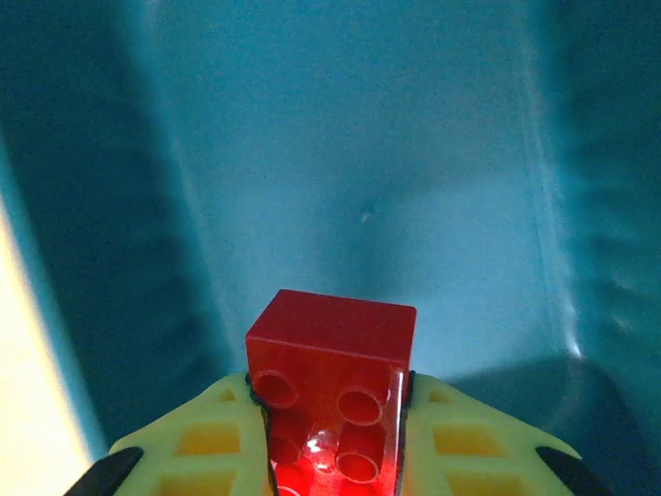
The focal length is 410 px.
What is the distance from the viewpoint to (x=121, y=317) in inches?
4.61

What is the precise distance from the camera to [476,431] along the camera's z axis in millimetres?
67

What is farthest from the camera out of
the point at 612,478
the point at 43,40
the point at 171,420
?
the point at 612,478

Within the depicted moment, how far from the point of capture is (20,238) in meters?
0.09

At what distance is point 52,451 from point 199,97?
17.3 cm

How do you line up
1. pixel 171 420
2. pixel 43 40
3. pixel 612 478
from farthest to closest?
pixel 612 478, pixel 43 40, pixel 171 420

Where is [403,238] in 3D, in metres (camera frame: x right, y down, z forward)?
(0.026, -0.005, 0.147)

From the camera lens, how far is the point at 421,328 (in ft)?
0.50

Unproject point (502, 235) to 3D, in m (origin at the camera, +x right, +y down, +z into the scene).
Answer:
(0.060, -0.006, 0.143)

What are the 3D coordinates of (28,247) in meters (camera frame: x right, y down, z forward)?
(-0.072, -0.001, 0.095)

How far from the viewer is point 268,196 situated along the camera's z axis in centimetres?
15.0

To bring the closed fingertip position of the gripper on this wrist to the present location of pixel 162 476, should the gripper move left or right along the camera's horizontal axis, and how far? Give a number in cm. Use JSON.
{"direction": "left", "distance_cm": 2.5}

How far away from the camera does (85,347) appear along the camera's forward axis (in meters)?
0.10

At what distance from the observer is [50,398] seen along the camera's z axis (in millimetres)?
179

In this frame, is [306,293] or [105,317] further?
[105,317]

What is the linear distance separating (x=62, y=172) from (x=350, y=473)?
10.3 centimetres

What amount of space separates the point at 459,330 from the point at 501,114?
7.8 centimetres

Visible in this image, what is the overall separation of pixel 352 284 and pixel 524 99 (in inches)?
3.42

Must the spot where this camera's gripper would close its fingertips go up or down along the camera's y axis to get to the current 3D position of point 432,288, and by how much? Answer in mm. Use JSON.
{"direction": "up", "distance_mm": 21}

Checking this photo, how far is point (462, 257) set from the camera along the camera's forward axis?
0.15 meters

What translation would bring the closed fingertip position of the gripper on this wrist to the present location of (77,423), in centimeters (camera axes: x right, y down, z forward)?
(-6.6, 0.9, 0.9)

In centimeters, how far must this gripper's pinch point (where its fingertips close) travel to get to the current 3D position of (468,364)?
7.9

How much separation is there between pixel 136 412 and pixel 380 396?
0.271ft

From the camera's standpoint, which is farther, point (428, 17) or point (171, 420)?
point (428, 17)

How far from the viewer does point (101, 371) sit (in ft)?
0.35

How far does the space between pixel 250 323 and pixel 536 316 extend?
0.353 ft

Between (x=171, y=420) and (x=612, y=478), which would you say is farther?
(x=612, y=478)
